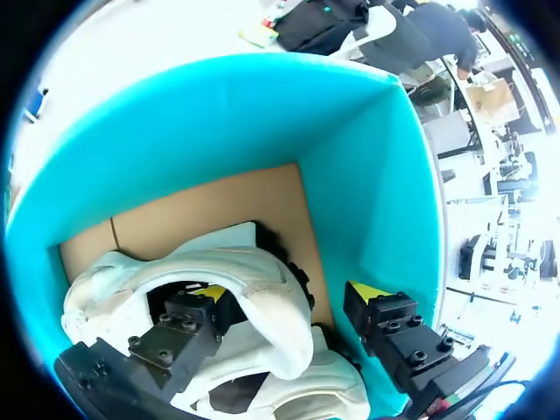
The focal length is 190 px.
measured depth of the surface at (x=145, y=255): 13.6 cm.
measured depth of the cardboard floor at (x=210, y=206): 15.7 cm.
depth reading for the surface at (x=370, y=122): 7.8 cm.
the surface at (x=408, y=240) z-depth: 7.8 cm.
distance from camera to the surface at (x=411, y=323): 6.3 cm.
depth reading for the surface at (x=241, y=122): 7.1 cm.
